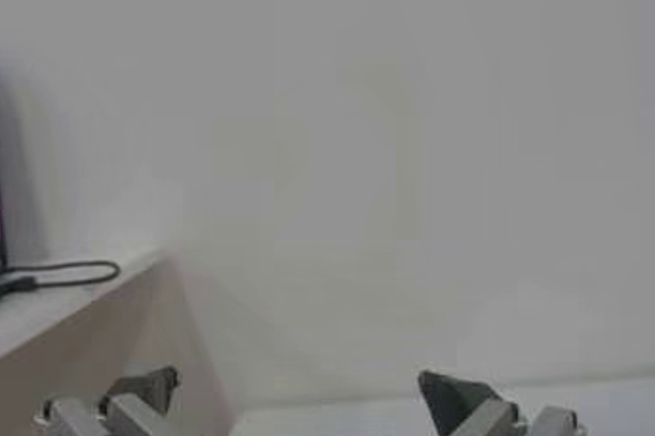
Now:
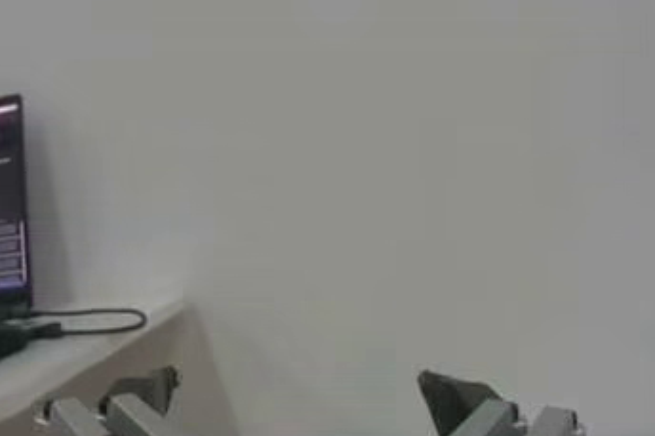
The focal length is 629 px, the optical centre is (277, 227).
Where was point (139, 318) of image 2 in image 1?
[114, 270]
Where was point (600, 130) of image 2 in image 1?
[569, 73]
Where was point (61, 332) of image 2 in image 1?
[35, 285]
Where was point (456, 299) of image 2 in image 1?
[428, 245]
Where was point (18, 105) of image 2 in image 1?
out of view
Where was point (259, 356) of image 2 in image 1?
[236, 307]
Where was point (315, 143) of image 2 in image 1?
[286, 92]
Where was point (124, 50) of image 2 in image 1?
[90, 0]
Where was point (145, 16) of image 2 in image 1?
out of view
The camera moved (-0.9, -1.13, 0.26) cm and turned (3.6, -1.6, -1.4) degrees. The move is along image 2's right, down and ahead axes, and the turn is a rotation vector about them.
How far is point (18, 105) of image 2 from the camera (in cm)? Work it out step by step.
Same point in image 1: out of view, so can't triangulate
Depth ≈ 71.8 cm
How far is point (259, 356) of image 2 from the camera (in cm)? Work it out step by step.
Same point in image 1: (236, 307)
Lens distortion: small
Corrected for the turn = (236, 307) rotated by (-3.6, 1.6, 1.4) degrees = (251, 347)
Parallax in y = 347 − 356 = -9 px, too small to triangulate
Depth ≈ 70.5 cm
